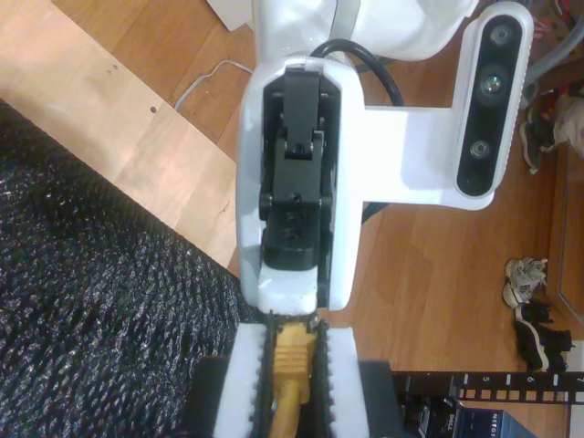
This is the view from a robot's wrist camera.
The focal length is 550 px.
Input: Could you estimate how far point 526,185 is from the camera (feet)? Tell me briefly.
Output: Maybe 11.3 ft.
Input: From where the camera stands, is point 523,346 or point 177,276 closer? Answer in a sentence.
Output: I'd say point 177,276.
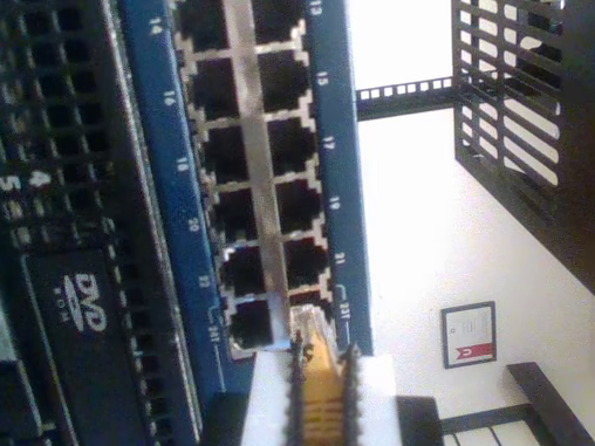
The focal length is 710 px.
Input: Could you estimate how far point 552,152 is from the camera (feet)? Tell me briefly.
Output: Maybe 1.4 ft.
Input: From where the camera stands, is point 70,172 or point 102,406 closer? Answer in a sentence.
Output: I'd say point 70,172.
